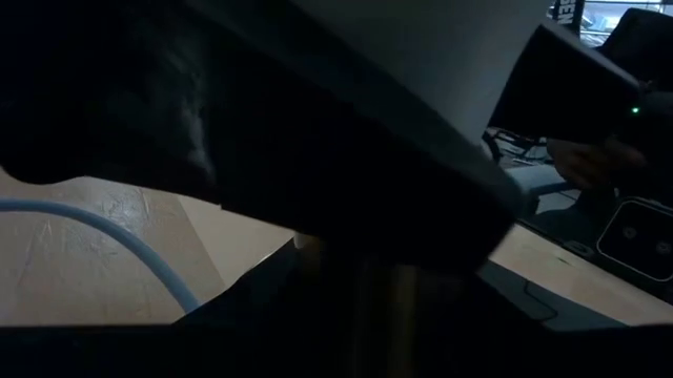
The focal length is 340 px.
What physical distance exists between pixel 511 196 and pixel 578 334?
0.071 feet

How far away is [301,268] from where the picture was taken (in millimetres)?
78

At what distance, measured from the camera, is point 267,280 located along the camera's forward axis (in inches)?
2.89

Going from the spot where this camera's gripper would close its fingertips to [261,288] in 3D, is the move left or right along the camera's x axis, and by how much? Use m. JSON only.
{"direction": "left", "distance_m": 0.026}

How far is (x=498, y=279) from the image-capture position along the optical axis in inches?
2.93

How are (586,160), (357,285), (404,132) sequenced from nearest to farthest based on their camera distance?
(404,132), (357,285), (586,160)

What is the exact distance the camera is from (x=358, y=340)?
7.1 cm

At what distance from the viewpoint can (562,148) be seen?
0.274 meters

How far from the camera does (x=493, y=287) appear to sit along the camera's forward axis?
2.79 inches

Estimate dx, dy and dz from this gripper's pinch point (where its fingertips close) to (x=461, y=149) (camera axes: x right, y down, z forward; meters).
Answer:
(0.007, -0.025, -0.062)

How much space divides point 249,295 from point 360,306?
22 mm

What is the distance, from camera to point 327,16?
0.154 ft

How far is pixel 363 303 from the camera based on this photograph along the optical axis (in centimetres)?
6.8

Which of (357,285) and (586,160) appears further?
(586,160)

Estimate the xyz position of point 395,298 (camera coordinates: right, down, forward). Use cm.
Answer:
(1.1, 2.1, 6.7)

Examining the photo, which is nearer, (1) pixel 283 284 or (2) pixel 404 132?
(2) pixel 404 132

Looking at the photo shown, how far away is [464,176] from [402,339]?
4.0cm

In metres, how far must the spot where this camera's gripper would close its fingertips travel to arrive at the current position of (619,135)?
0.251

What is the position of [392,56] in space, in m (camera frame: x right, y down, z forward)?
(0.007, -0.019, 0.046)

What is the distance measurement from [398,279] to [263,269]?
0.033 meters

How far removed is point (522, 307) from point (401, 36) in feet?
0.171

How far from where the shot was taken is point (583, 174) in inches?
10.53

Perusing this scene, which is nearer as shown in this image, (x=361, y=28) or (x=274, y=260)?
(x=361, y=28)

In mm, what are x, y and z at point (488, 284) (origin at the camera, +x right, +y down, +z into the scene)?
(32, 20, 72)

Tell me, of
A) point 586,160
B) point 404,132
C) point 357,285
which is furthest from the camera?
point 586,160

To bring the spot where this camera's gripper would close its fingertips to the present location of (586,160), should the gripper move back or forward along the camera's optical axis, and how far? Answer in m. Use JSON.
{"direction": "forward", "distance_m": 0.156}

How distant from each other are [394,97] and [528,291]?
51 millimetres
